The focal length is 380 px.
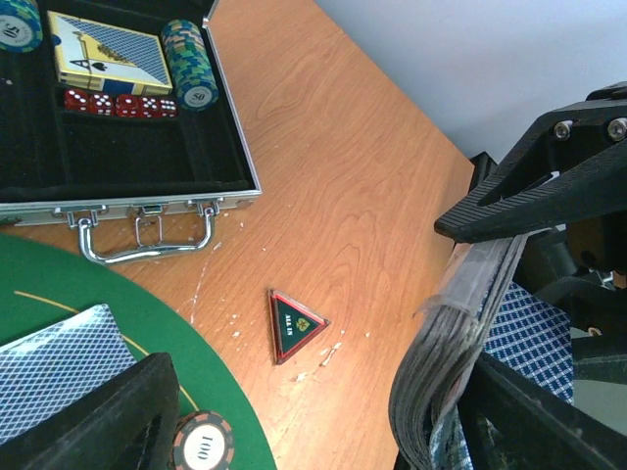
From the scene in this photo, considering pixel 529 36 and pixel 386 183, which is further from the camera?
pixel 529 36

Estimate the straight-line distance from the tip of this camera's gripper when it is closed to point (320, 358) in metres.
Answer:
0.279

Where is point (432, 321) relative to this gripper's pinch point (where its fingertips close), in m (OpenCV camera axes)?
(0.025, -0.016, -0.011)

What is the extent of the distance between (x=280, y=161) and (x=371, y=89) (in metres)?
0.254

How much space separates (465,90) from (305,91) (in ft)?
1.052

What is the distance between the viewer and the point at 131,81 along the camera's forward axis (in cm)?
33.4

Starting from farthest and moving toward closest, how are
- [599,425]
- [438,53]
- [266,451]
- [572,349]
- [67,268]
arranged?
[438,53] → [266,451] → [67,268] → [572,349] → [599,425]

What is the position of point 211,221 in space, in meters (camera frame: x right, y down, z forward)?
(-0.086, -0.012, 0.332)

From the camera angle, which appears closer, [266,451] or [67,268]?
[67,268]

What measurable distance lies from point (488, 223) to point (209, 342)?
0.836ft

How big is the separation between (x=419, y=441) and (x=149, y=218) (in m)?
0.288

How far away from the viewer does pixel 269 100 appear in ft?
1.520

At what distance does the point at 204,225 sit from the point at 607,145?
280 millimetres

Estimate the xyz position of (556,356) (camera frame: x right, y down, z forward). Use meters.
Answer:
(0.081, 0.040, 0.125)

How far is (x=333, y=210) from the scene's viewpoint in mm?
449

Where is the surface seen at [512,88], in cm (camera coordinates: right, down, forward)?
(33.4, -24.3, 62.6)

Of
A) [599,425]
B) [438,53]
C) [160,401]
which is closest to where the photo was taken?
[599,425]

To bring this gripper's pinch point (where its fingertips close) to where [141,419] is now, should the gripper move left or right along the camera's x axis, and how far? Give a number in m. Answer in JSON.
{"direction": "left", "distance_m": 0.033}

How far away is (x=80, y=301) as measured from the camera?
0.271 meters

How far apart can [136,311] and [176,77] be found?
21.9 cm

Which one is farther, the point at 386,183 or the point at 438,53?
the point at 438,53

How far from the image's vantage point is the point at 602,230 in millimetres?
155

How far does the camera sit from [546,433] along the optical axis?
5.9cm

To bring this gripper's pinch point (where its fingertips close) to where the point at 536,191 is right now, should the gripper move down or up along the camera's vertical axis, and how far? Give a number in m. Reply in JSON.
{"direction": "up", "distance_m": 0.048}

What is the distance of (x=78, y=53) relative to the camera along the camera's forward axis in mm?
314

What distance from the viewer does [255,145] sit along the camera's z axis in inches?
16.61

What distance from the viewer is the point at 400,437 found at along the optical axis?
3.66 inches
